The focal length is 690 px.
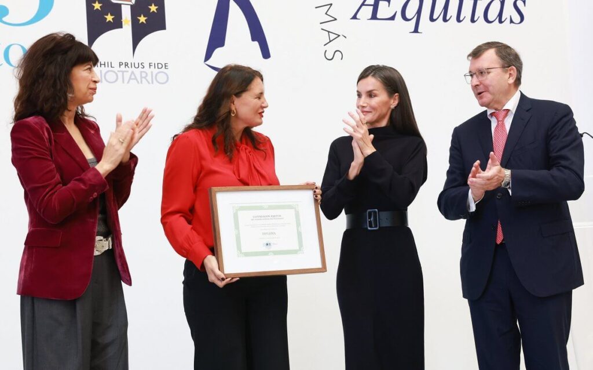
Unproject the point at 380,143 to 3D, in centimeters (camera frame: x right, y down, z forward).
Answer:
(36, -18, 294)

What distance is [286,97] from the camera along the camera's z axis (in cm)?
425

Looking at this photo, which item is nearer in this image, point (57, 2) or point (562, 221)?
point (562, 221)

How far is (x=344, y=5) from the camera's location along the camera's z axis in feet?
14.4

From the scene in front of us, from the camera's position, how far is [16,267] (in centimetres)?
373

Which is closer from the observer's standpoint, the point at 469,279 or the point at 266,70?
the point at 469,279

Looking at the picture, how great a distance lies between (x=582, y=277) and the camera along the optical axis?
9.23 feet

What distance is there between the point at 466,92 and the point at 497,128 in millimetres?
1855

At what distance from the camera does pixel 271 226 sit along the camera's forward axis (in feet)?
8.77

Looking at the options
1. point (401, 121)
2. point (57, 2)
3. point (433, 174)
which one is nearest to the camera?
point (401, 121)

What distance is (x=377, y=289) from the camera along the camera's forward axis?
279 cm

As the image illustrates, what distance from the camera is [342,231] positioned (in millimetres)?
4363

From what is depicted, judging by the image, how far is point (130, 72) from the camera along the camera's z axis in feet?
12.8

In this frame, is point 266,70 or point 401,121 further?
point 266,70

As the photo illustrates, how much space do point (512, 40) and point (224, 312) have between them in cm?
316

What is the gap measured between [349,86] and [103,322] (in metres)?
2.46

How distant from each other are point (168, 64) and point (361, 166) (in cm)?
168

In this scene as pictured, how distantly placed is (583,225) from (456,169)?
1.93 metres

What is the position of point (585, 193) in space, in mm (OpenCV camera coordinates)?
(1896, 59, 4535)

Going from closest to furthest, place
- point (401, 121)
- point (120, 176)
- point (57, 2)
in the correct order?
point (120, 176) < point (401, 121) < point (57, 2)

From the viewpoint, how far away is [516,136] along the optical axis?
9.16 ft

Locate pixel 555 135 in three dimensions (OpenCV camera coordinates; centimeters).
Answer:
(102, -20, 273)

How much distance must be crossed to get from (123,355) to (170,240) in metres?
0.44
